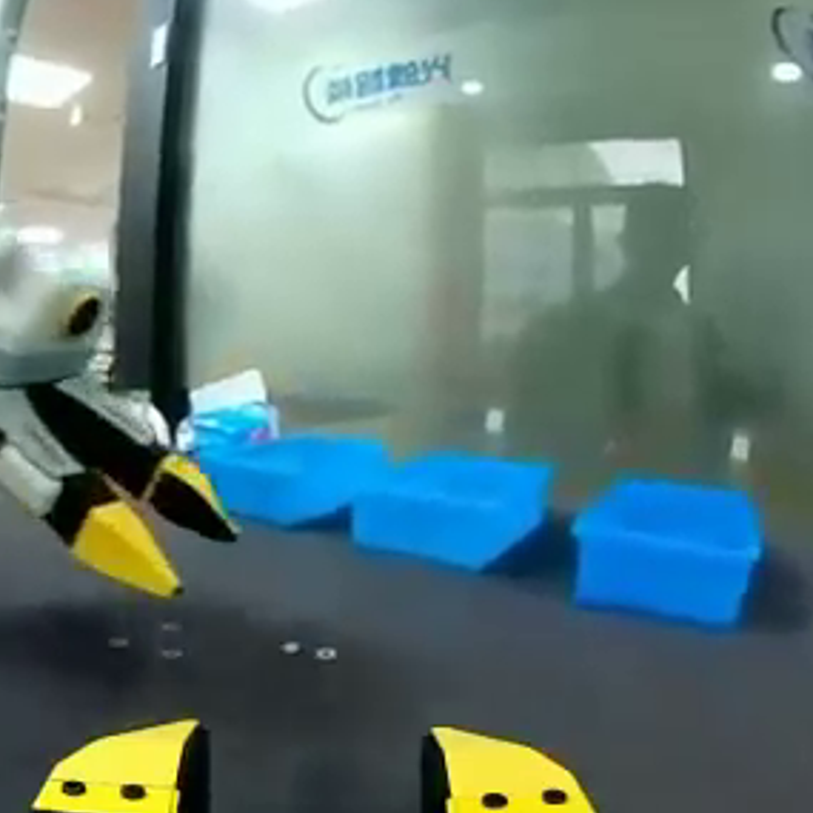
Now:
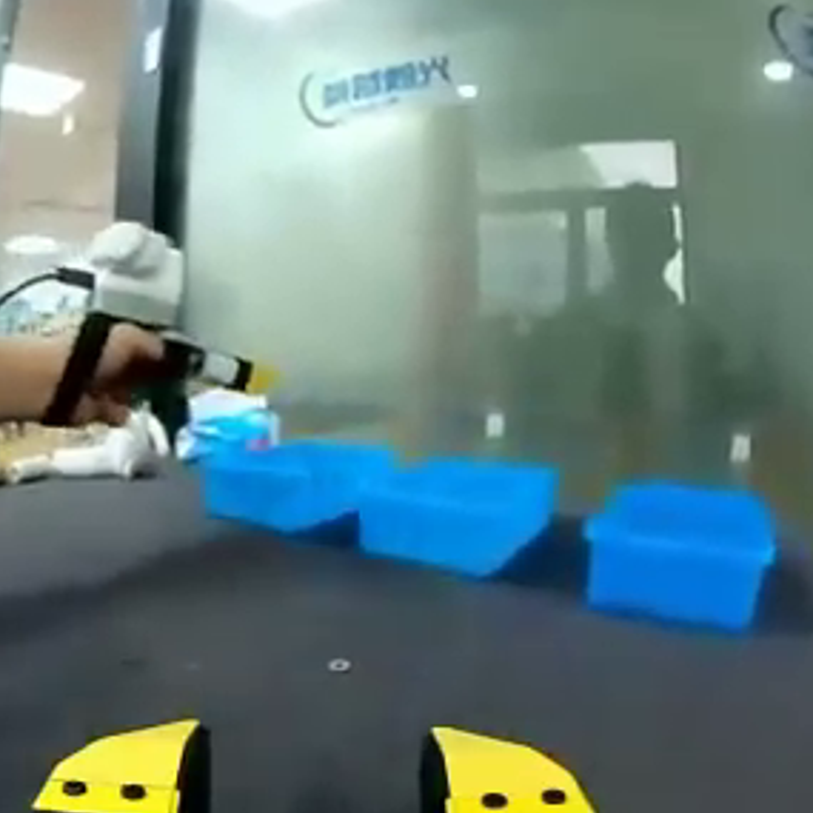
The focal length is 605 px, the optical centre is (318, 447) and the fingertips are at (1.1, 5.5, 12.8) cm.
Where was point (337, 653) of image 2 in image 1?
[327, 644]
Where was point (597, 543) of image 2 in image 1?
[586, 539]
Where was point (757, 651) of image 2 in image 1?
[746, 650]
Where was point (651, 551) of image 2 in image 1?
[642, 548]
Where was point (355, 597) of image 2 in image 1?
[351, 591]
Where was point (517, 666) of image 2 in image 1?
[504, 658]
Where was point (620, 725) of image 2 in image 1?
[615, 723]
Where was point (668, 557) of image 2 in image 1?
[659, 554]
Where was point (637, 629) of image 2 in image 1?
[628, 625]
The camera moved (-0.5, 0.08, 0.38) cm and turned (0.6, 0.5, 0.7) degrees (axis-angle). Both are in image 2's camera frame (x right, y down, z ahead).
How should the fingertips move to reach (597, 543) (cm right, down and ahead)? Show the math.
Match in image 1: (586, 539)
Lens distortion: too large to triangulate
Depth ≈ 33.1 cm
Right of the camera ≈ 16.6 cm
Down from the camera ≈ 5.7 cm
Offset = (right, down, depth) - fingertips = (16.6, 5.7, 33.1) - (1.1, 5.5, 12.8) = (15.5, 0.2, 20.3) cm
Between the fingers? no
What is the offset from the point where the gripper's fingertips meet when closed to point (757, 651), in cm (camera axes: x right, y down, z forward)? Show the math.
Match in image 1: (746, 650)
Lens distortion: too large to triangulate
Depth ≈ 25.2 cm
Right of the camera ≈ 23.9 cm
Down from the camera ≈ 11.2 cm
Offset = (right, down, depth) - fingertips = (23.9, 11.2, 25.2) - (1.1, 5.5, 12.8) = (22.8, 5.7, 12.4) cm
Between the fingers? no
